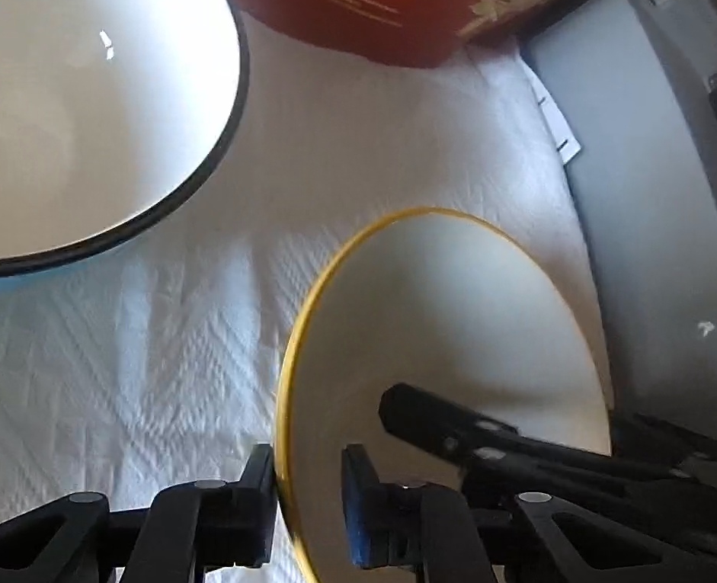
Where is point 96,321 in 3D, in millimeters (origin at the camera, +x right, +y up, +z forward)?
(-84, -9, 168)

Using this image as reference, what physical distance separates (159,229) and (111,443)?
0.08 m

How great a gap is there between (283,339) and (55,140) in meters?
0.11

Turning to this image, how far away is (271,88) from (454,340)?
14.0 centimetres

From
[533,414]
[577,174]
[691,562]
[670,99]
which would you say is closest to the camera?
[691,562]

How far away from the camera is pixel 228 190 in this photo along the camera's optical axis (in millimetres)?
214

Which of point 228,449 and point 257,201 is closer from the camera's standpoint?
point 228,449

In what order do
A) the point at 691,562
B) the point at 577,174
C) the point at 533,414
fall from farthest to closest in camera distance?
1. the point at 577,174
2. the point at 533,414
3. the point at 691,562

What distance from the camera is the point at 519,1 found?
0.28 metres

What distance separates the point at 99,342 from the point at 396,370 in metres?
0.10

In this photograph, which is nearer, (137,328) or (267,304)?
(137,328)

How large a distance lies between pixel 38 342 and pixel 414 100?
0.759ft

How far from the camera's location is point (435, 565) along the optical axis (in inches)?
2.86

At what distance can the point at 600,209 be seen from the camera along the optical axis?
11.92 inches

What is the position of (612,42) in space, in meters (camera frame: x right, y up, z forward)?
(0.161, 0.156, 0.306)

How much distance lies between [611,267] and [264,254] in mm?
191

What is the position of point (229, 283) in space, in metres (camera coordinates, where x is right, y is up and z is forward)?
(-0.047, 0.003, 0.203)

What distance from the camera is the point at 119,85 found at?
0.18 meters

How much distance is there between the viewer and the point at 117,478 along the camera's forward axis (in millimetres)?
157

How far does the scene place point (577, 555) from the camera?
7.2 centimetres

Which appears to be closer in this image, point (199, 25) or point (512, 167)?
point (199, 25)

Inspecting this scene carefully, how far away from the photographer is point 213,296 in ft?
0.65

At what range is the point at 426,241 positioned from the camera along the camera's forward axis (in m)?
0.17
